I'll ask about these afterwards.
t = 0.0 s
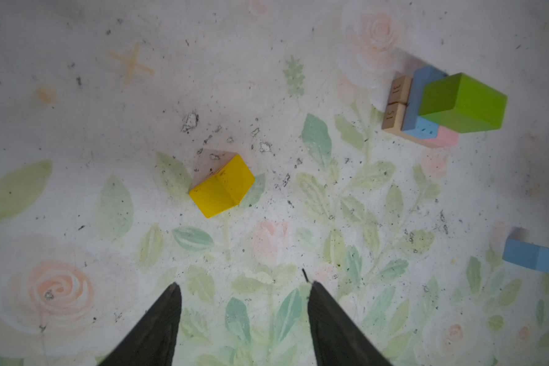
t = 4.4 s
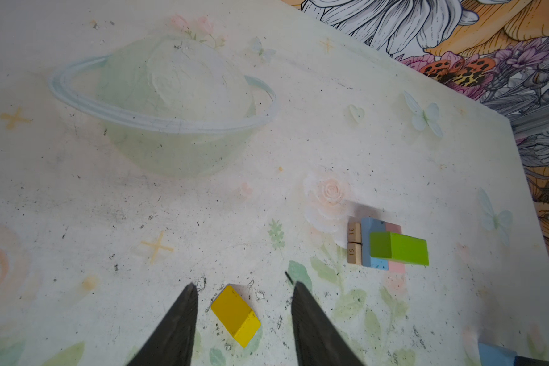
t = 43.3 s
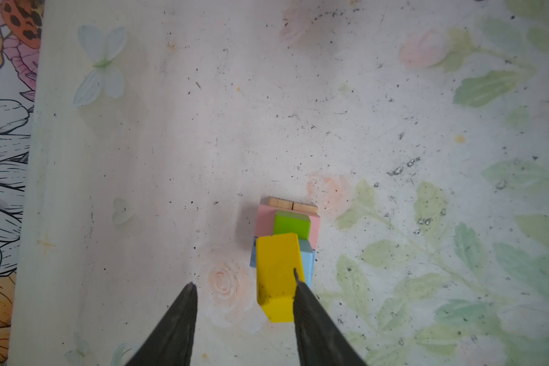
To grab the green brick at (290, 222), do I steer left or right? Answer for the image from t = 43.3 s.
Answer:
right
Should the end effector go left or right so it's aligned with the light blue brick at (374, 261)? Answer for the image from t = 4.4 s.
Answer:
right
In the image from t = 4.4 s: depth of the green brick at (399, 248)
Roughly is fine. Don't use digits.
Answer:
two hundred forty-five millimetres
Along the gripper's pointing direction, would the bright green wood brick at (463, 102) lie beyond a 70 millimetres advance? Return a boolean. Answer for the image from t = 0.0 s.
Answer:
true
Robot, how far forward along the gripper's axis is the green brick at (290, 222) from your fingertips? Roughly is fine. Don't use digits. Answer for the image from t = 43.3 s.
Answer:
seventy-six millimetres
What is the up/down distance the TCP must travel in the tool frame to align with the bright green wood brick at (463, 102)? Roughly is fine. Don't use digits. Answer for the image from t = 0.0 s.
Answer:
sixty-two millimetres up
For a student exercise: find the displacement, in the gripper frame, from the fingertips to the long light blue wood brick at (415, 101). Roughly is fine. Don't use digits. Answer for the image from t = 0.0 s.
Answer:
one hundred sixty-nine millimetres to the right, fifty-nine millimetres up, one hundred fifty millimetres forward
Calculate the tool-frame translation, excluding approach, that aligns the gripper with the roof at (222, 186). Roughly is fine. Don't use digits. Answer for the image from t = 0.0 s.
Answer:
seventeen millimetres to the left, eleven millimetres up
